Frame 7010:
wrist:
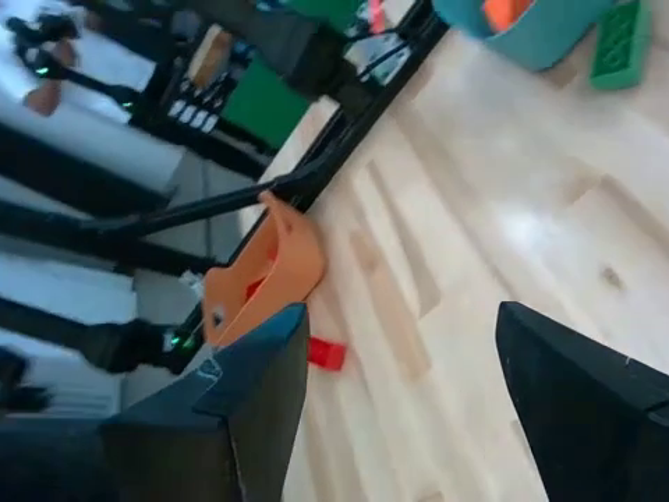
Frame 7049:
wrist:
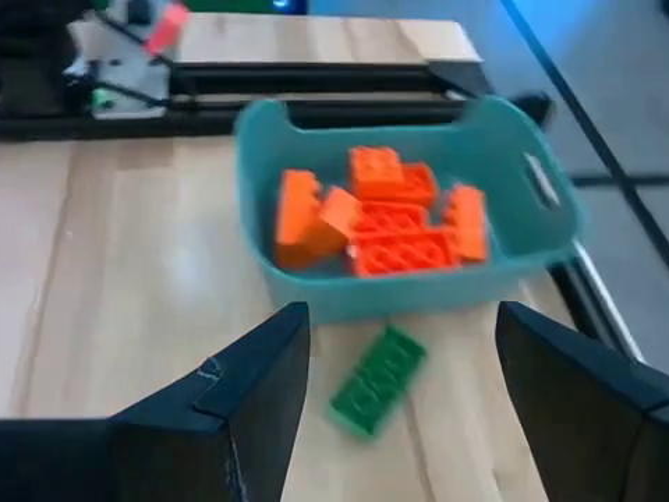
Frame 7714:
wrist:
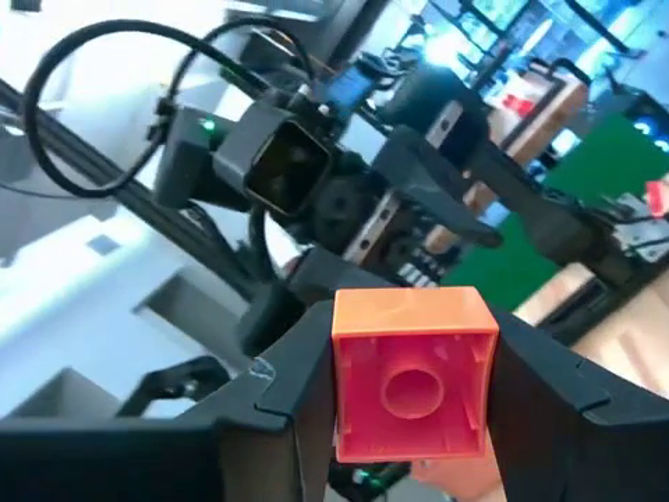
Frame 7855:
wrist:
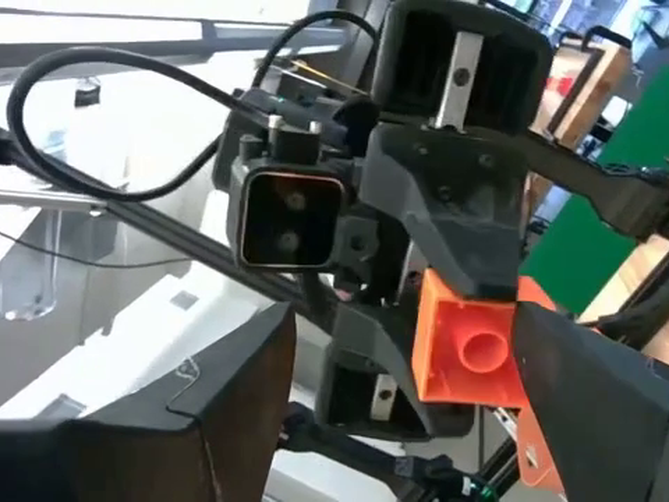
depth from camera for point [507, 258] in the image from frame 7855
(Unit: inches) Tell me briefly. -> Roughly 4.6 in.
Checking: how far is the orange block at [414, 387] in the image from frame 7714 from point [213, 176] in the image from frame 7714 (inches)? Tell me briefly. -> Straight line: 9.1 in.
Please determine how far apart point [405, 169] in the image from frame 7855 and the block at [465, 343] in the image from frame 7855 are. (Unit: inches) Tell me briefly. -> Straight line: 2.5 in.
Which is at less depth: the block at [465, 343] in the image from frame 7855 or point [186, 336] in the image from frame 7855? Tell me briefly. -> Should be the block at [465, 343] in the image from frame 7855.
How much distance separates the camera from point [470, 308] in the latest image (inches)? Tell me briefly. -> Close to 4.4 in.
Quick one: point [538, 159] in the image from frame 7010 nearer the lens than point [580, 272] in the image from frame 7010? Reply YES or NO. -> NO
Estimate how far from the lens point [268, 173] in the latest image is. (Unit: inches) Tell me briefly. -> Approximately 7.4 in.
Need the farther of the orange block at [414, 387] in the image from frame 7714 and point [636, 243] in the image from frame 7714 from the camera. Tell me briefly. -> Probably point [636, 243] in the image from frame 7714.
